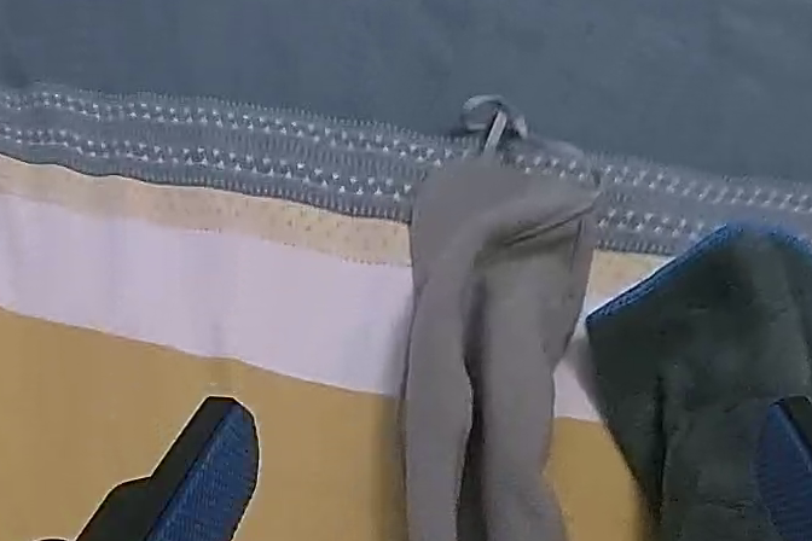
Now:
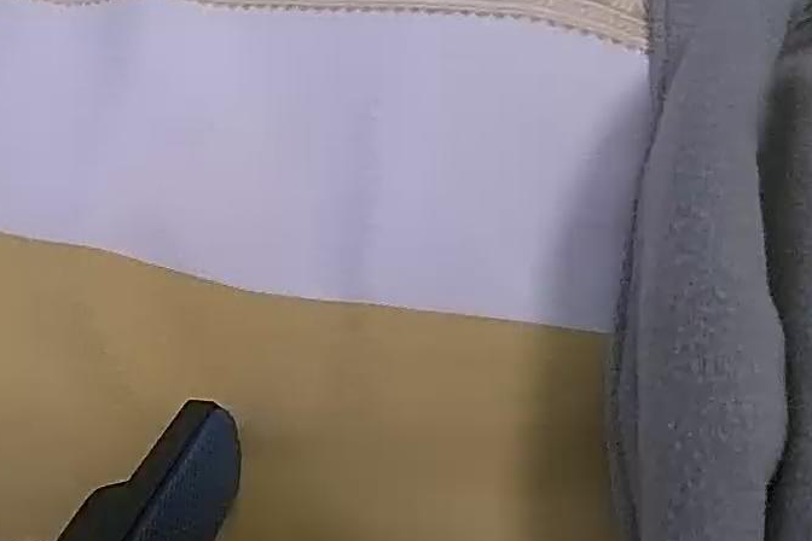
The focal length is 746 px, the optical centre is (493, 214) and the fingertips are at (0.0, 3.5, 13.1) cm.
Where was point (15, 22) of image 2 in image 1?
[54, 218]
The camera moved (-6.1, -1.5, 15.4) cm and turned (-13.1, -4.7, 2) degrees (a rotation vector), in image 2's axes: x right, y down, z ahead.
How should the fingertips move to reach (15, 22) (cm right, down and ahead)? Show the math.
Same point in image 1: (54, 218)
Lens distortion: too large to triangulate
Estimated depth ≈ 13.8 cm
Right of the camera ≈ -10.7 cm
Down from the camera ≈ -4.3 cm
Offset = (right, down, depth) − fingertips = (-10.7, -4.3, 13.8) − (0.0, 3.5, 13.1) = (-10.7, -7.8, 0.7) cm
Between the fingers? no
